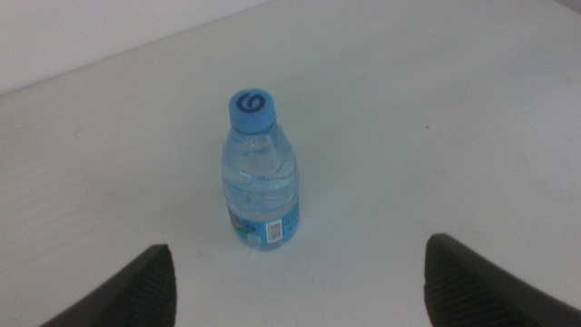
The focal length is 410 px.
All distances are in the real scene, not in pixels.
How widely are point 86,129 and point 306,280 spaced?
333 millimetres

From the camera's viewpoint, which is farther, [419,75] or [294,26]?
[294,26]

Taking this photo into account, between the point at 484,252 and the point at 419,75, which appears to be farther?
the point at 419,75

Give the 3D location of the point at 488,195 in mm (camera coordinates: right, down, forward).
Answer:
(201, 33, 419)

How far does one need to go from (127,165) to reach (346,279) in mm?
276

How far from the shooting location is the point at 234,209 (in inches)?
13.20

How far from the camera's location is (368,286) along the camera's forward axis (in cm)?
36.4

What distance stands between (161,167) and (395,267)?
0.274 metres

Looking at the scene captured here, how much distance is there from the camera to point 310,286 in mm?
366

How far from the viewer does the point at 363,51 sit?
0.600 meters

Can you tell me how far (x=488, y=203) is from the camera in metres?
0.413

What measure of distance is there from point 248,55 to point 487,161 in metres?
0.349

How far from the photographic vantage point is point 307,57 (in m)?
0.595

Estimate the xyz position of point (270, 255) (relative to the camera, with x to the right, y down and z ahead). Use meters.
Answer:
(-0.018, 0.087, 0.387)

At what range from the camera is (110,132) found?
19.85 inches

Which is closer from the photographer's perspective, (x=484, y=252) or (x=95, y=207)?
(x=484, y=252)

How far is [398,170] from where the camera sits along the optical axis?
44.7cm

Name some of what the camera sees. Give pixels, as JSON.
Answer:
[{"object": "water bottle", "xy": [261, 177]}]
